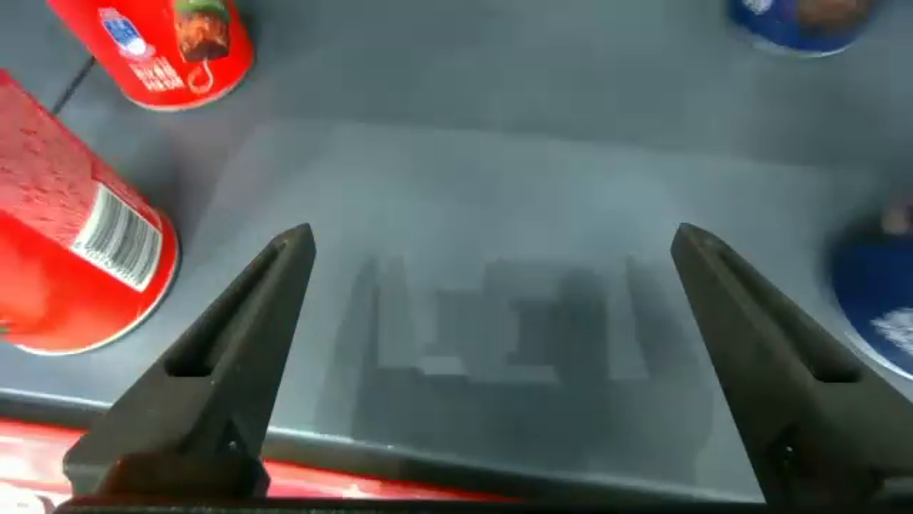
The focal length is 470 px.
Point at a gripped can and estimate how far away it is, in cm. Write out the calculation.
Position in the image: (803, 27)
Edges: (745, 28), (862, 28)
Size in pixels = 862 − 745 = 117 px
Actual size ≈ 5.7 cm
Depth = focal length × actual size / size in pixels = 470 × 5.7 / 117 = 22.9 cm
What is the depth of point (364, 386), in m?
0.162
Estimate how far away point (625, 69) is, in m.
0.233
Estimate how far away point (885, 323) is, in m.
0.154
